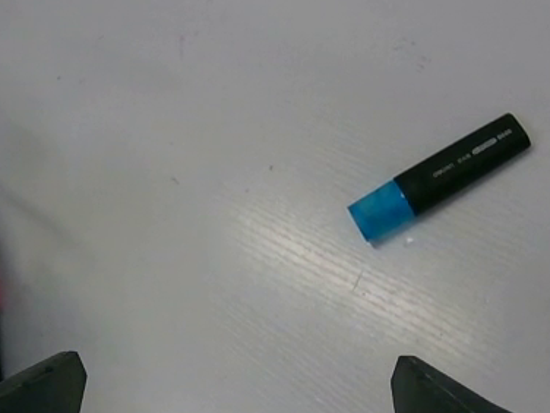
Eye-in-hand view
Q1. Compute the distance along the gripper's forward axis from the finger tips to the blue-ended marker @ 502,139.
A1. 7.4 inches forward.

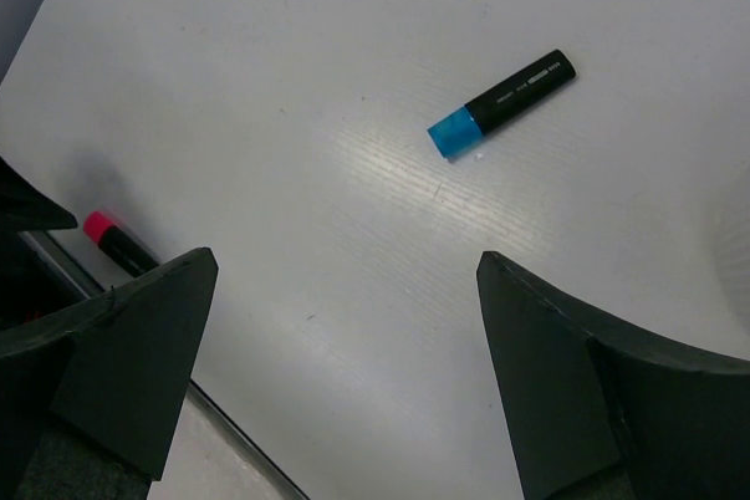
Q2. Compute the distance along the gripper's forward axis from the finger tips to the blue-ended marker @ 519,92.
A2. 7.4 inches forward.

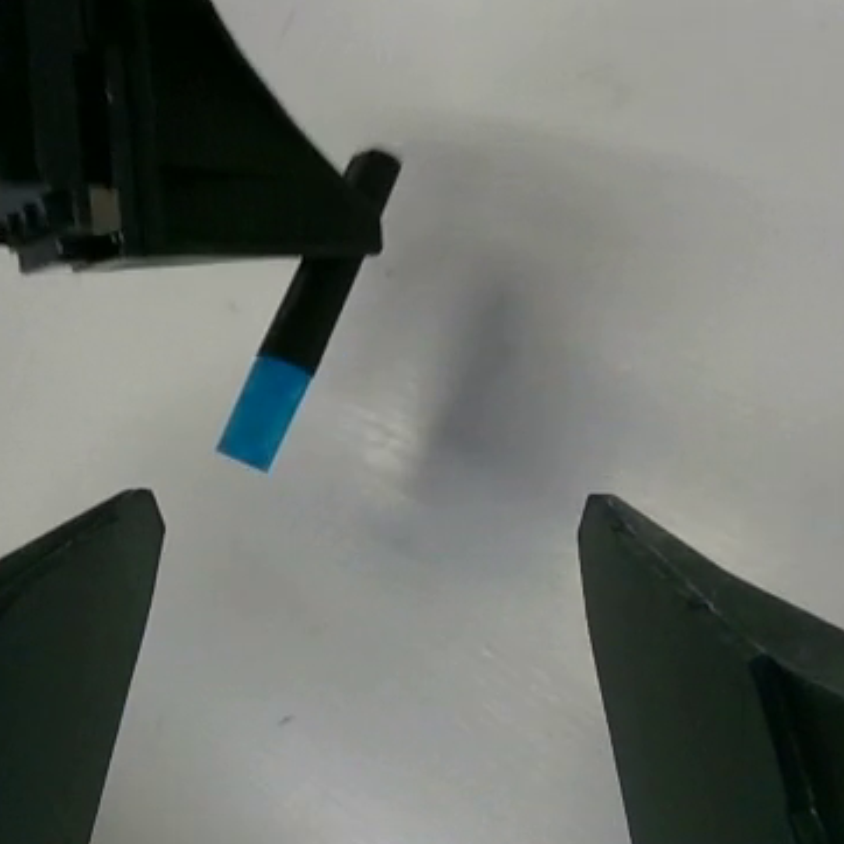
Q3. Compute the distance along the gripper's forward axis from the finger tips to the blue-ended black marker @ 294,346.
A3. 4.1 inches forward.

